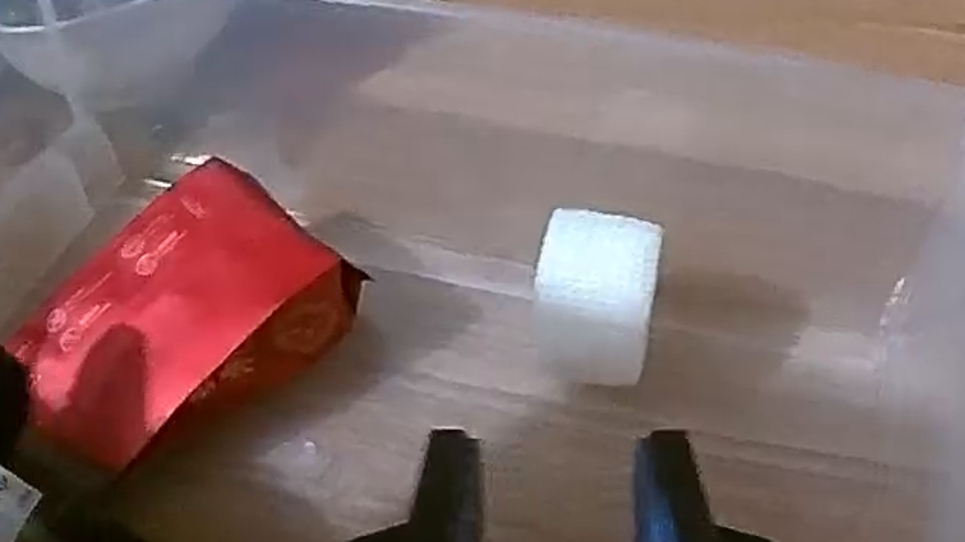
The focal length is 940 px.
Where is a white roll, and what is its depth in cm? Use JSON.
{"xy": [593, 289], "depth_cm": 19.8}
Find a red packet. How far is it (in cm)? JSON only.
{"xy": [213, 296], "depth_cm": 20.7}
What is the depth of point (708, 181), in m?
0.218
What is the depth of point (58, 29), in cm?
24.5
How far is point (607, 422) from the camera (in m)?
0.217
